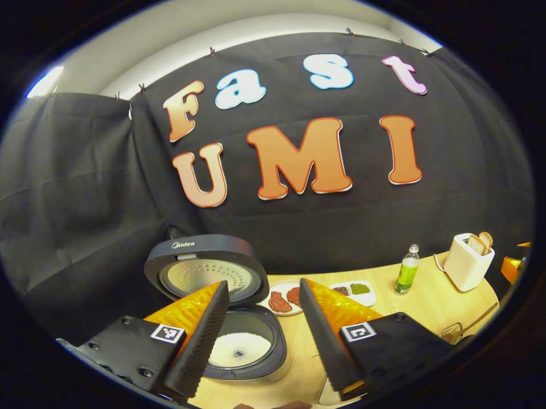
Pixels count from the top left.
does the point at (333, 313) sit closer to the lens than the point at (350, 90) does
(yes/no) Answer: Yes
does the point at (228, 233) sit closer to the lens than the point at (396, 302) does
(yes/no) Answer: No
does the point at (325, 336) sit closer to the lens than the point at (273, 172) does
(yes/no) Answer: Yes
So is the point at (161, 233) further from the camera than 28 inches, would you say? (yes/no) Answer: Yes
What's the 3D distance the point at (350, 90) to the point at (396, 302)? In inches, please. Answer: 32.2 inches
